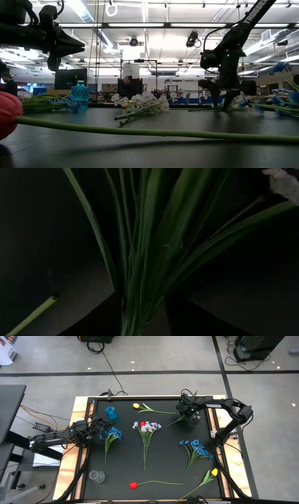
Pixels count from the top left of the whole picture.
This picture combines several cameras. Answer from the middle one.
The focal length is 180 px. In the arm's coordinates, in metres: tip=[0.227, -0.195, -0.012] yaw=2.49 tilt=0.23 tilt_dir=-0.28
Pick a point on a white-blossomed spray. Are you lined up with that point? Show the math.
White-blossomed spray: at (290, 184)
Where the gripper would land: (145, 298)
Gap right in the image ≈ 0.053 m
Gap up in the image ≈ 0.063 m
Image right, in the arm's axes = (cos(yaw), sin(yaw)) = (cos(2.49), sin(2.49)) = (-0.795, 0.606)
Image up, in the arm's axes = (-sin(yaw), cos(yaw)) = (-0.606, -0.795)
Move = gap right × image right + gap up × image up = 0.053 × (-0.795, 0.606) + 0.063 × (-0.606, -0.795) = (-0.080, -0.018) m
New position = tip + move = (0.227, -0.195) + (-0.080, -0.018) = (0.147, -0.213) m
Distance to move = √((-0.080)² + (-0.018)²) = 0.082 m
Lined up (within 0.02 m)? 0.082 ≥ 0.02, so no
